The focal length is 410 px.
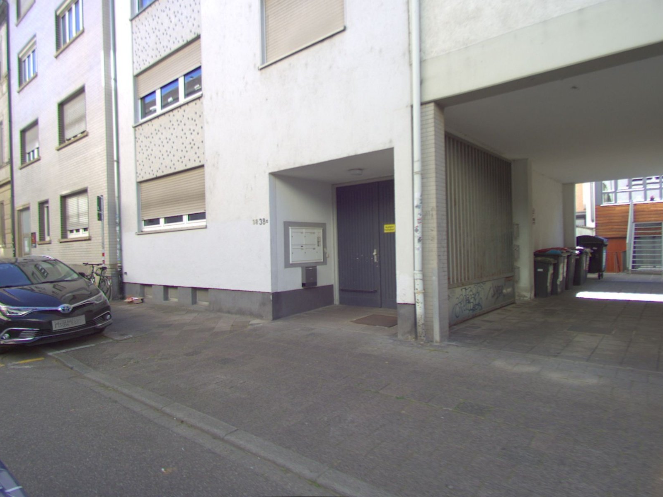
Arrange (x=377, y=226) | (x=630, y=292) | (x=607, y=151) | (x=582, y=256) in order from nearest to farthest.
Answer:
(x=377, y=226) < (x=607, y=151) < (x=630, y=292) < (x=582, y=256)

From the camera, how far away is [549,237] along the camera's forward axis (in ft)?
40.8

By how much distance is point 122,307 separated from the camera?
10321 millimetres

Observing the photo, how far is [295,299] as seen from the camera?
817 centimetres

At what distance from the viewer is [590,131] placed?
7.67m

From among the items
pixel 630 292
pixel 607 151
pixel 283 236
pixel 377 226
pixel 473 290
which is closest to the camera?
pixel 473 290

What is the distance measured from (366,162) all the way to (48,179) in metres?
13.0

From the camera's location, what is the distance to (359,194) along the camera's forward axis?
28.8ft

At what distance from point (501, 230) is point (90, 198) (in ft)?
37.2

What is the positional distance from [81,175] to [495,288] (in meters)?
12.2

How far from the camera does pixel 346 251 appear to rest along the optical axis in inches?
355

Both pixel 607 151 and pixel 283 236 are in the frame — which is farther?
pixel 607 151

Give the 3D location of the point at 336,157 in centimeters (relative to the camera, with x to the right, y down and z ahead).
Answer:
(7, -141, 659)

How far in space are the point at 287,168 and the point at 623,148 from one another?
7.03 metres

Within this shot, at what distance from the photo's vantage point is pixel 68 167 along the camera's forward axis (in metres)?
13.1

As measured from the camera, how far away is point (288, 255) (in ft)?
26.2

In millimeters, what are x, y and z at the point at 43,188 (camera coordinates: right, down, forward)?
(-10672, -2152, 14727)

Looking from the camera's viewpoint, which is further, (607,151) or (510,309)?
(607,151)

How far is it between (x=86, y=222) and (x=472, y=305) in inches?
459

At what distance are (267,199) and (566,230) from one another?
11.1 meters

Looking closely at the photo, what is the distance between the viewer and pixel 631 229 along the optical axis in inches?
759

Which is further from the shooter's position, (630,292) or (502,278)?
(630,292)

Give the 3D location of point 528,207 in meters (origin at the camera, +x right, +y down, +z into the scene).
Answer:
(4.43, -0.90, 9.58)
